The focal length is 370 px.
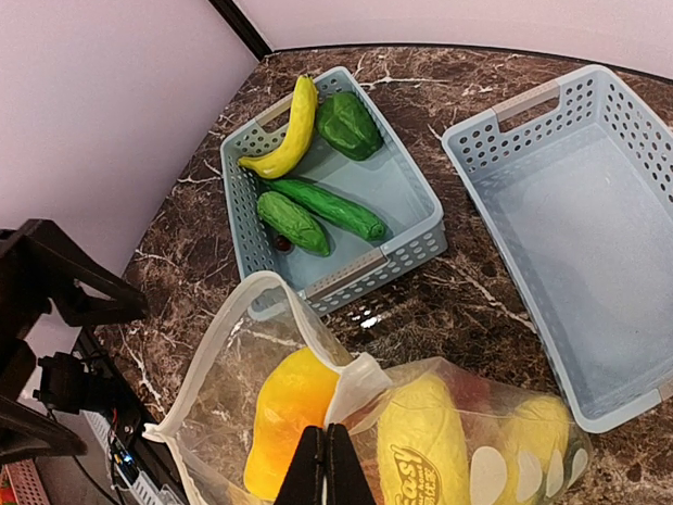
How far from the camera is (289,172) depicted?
1.619 ft

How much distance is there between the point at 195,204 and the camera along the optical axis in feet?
2.010

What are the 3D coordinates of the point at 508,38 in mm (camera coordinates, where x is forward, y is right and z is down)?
(457, 262, -321)

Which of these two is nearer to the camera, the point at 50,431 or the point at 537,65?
the point at 50,431

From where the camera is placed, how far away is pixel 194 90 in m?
0.692

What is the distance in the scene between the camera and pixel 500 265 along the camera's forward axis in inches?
13.72

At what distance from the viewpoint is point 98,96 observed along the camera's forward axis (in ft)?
1.765

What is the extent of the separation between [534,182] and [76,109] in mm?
715

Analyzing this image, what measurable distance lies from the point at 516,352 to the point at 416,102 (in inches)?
14.03

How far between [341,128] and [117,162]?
44.9 cm

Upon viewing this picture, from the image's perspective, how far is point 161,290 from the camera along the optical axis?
1.843ft

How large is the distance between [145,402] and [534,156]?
619 mm

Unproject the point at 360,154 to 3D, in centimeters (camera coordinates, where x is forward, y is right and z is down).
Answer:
(46.1, 3.1, -12.4)

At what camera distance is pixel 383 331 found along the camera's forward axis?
1.233 feet

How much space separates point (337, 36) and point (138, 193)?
1.630ft

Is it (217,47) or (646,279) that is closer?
(646,279)

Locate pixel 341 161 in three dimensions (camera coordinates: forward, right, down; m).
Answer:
(0.494, 0.007, -0.123)

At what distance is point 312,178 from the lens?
0.503 meters

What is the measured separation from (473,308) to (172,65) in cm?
69.9

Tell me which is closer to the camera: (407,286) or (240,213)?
(407,286)

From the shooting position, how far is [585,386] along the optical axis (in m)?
0.264

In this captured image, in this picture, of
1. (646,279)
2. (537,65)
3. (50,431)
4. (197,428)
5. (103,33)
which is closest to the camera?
(50,431)

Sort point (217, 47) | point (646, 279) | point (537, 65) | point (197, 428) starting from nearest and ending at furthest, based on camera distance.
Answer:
point (197, 428) → point (646, 279) → point (537, 65) → point (217, 47)
